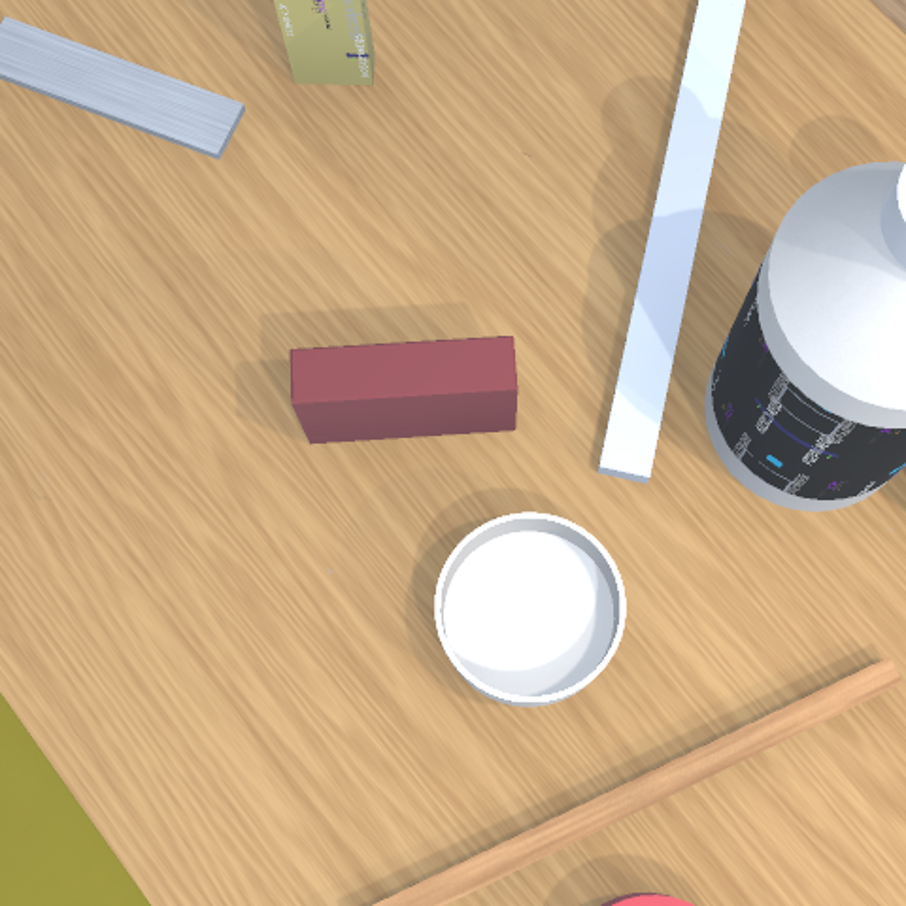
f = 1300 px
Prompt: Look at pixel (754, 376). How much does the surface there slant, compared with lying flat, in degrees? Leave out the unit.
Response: 90

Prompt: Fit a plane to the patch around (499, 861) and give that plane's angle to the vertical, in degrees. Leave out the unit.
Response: 90

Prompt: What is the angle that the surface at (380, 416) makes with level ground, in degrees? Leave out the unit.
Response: 90

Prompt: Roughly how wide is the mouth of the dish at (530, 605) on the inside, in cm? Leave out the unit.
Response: 5.3

